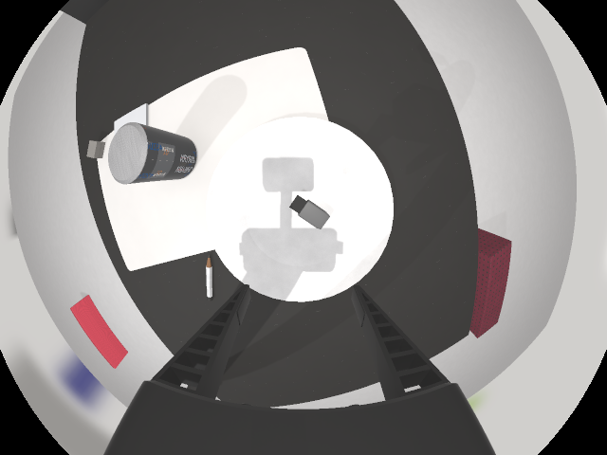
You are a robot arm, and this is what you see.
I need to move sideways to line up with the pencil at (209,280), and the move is 5.9 inches left.
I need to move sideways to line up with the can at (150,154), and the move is 5.9 inches left.
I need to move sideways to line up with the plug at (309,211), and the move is 0.4 inches right.
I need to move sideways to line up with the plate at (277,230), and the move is 1.4 inches left.
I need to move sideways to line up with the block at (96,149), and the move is 15.2 inches left.
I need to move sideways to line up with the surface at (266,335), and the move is 2.6 inches left.
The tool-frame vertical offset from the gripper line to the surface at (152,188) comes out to 3.0 inches up.
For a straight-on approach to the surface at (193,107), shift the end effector 6.5 inches left and 7.8 inches up.
